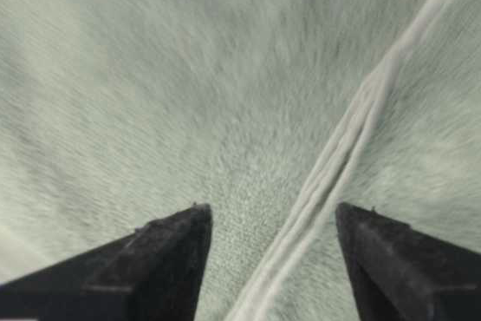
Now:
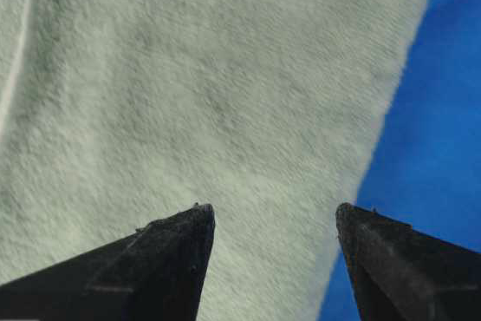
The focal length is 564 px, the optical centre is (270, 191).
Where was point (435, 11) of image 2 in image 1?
out of view
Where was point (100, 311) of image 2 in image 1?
on the gripper
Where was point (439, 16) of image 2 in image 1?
out of view
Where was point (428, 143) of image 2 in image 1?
out of view
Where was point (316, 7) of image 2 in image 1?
out of view
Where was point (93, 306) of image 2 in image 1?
on the gripper
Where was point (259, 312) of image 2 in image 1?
out of view
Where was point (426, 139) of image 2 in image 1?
out of view
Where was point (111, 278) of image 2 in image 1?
on the gripper
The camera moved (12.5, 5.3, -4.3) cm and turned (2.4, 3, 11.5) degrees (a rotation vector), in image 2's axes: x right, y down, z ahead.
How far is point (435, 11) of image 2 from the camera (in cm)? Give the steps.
Same point in image 1: out of view, so can't triangulate
Depth by eye: about 28.6 cm
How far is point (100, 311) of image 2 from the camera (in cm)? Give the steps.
Same point in image 1: it moves with the camera, so can't triangulate
Depth by eye: about 8.1 cm
